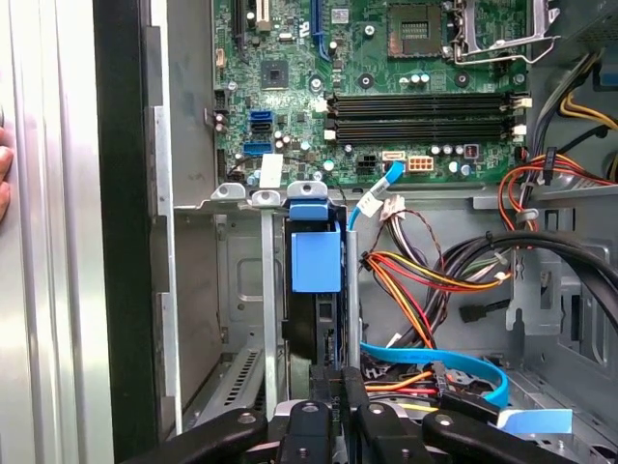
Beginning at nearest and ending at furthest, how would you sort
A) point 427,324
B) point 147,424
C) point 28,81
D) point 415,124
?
point 147,424 → point 427,324 → point 415,124 → point 28,81

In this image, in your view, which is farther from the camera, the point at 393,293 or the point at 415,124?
the point at 415,124

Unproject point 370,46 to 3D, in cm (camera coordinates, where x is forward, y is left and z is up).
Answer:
(29.7, -4.8, 14.9)

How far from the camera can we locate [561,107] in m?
0.272

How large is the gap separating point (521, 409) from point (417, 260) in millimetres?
116

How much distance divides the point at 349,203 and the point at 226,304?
0.134 m

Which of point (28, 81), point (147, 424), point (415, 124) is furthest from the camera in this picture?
point (28, 81)

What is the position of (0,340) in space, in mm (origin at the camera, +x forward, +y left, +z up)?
(336, 274, -92)

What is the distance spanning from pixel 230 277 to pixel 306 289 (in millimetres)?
171

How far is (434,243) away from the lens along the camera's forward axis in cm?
31.4

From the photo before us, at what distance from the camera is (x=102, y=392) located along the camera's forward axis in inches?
13.29

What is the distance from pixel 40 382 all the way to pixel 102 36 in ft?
1.064

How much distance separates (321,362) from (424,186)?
0.617 ft

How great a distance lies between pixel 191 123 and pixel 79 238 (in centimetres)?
16.1

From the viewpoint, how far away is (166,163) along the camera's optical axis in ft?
0.512

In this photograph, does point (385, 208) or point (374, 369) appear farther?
point (385, 208)

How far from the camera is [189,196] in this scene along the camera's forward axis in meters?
0.253

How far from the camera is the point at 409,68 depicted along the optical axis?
29.6cm

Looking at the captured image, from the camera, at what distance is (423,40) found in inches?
11.57

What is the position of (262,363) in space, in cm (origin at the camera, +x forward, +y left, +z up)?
(28.0, 3.5, -9.3)

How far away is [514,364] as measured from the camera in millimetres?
314

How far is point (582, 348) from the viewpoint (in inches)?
11.91

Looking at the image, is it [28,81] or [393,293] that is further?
[28,81]
